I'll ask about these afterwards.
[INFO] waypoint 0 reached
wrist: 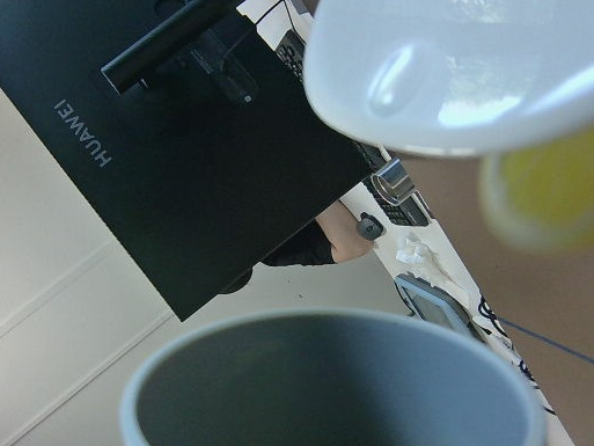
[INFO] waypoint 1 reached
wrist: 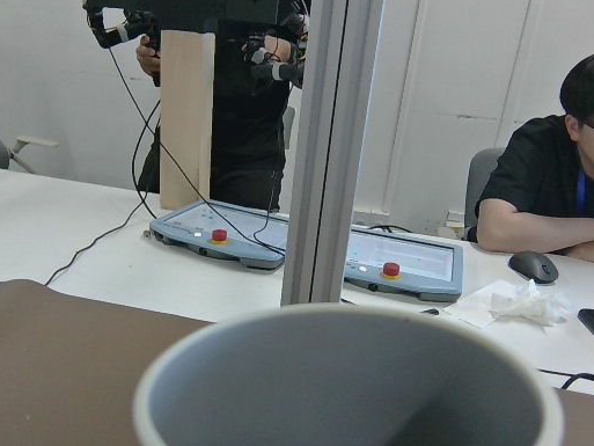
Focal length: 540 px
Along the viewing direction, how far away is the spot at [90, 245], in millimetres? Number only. 1021
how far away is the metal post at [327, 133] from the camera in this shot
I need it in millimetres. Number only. 490
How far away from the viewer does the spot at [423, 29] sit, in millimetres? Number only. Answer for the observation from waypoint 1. 2222
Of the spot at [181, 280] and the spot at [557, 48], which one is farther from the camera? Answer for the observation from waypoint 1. spot at [557, 48]
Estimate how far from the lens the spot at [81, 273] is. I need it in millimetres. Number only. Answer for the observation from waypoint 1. 913
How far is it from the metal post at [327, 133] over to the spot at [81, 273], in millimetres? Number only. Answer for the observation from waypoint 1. 607
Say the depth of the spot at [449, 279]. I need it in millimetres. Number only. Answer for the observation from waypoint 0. 1151
